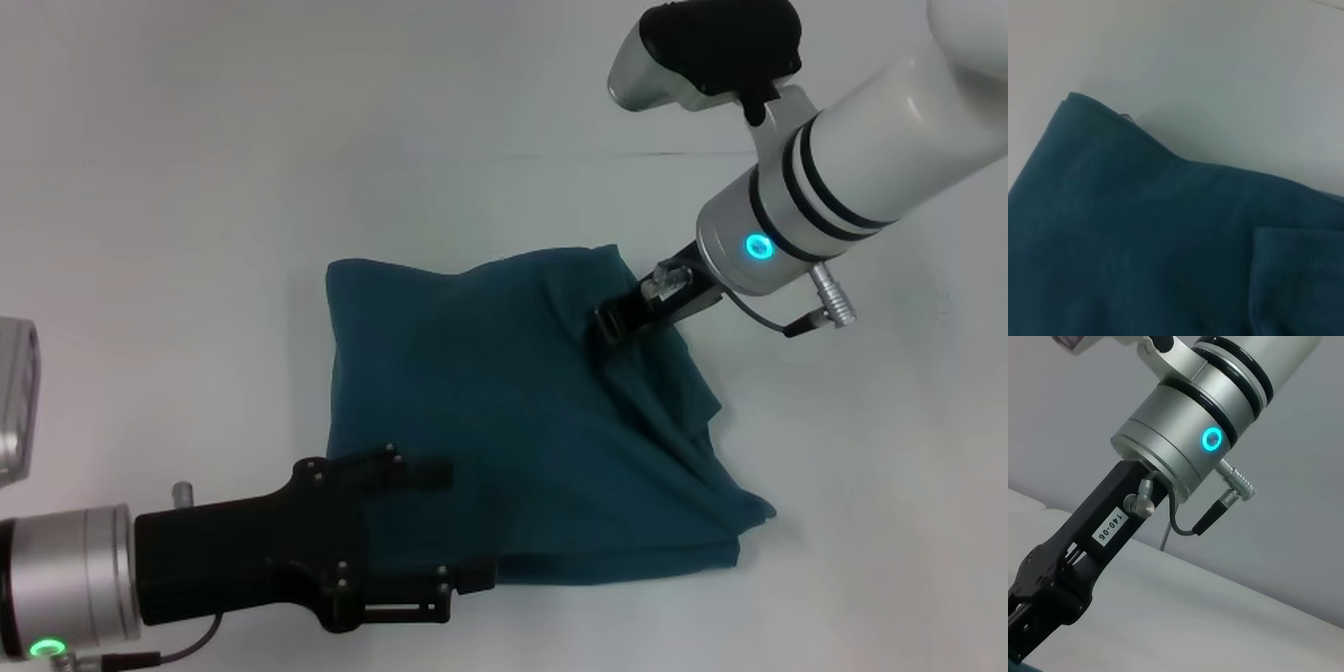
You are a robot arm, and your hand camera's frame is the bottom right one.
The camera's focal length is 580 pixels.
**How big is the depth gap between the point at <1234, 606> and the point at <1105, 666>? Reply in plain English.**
Roughly 255 mm farther from the camera.

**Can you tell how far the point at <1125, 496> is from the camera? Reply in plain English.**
I'd estimate 380 mm.

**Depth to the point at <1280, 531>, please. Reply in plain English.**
That's 842 mm.

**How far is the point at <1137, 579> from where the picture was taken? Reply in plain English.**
The camera is 721 mm from the point at <1137, 579>.

